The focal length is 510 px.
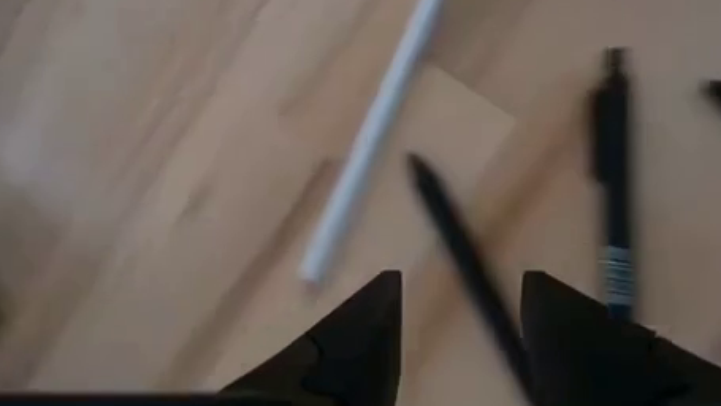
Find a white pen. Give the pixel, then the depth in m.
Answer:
(387, 100), 0.187 m

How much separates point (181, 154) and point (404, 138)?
98 mm

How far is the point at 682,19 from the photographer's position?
0.155 meters

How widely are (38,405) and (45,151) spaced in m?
0.253

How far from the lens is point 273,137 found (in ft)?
0.690

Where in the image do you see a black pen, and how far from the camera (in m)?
(458,251), 0.175 m

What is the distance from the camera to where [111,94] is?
241 mm

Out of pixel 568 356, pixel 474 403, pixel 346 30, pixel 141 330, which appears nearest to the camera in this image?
pixel 568 356

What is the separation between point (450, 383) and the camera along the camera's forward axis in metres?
0.181

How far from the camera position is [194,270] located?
22.3cm

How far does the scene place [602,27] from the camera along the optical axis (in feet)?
0.539

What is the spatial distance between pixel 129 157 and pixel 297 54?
9.0cm

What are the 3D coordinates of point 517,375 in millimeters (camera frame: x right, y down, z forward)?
(53, 58, 167)

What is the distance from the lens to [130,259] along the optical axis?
235 millimetres

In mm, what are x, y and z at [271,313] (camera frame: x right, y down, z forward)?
(-35, 44, 209)

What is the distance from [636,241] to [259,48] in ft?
0.526

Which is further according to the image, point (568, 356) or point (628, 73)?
point (628, 73)

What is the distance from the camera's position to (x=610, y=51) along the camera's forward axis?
16.2 centimetres

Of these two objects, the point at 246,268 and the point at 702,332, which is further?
the point at 246,268
